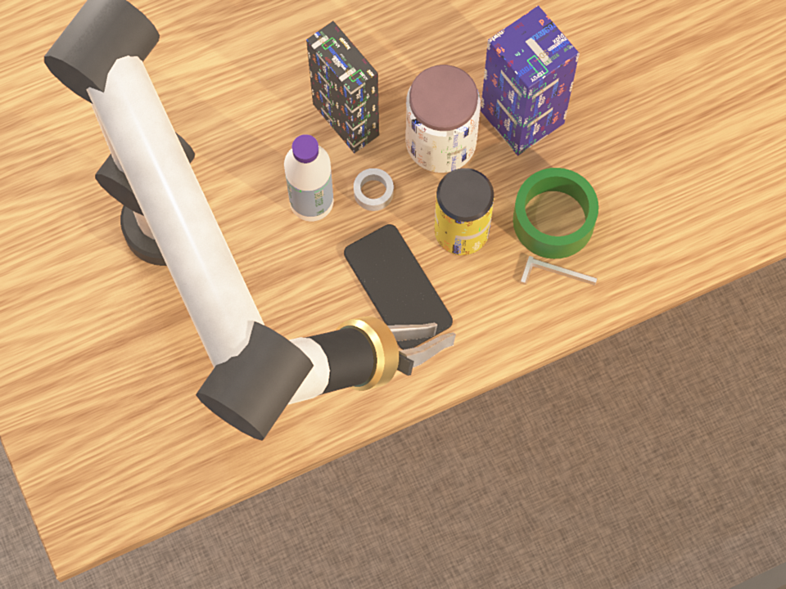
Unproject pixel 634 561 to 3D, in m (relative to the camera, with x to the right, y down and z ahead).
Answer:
(0.393, 0.436, 3.031)

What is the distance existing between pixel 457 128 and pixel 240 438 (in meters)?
0.438

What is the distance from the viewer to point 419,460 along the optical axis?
3085 millimetres

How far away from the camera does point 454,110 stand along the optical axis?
2.133 meters

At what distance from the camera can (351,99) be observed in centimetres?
211.2

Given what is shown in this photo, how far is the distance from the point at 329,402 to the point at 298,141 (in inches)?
12.14

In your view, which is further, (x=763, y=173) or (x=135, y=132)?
(x=763, y=173)

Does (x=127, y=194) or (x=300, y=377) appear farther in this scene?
(x=127, y=194)

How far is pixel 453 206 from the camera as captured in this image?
211.1 centimetres

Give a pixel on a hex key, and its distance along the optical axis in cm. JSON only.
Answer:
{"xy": [553, 269], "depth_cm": 220.7}

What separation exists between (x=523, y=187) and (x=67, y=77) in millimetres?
636

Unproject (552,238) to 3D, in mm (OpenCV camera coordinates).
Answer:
(187, -66, 2177)

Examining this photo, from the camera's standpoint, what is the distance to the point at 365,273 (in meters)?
2.206

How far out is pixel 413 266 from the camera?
220.8cm

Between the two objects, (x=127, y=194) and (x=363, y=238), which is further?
(x=363, y=238)

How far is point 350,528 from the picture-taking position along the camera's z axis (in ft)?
10.003

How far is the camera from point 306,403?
2164 millimetres

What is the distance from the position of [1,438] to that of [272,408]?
0.569m
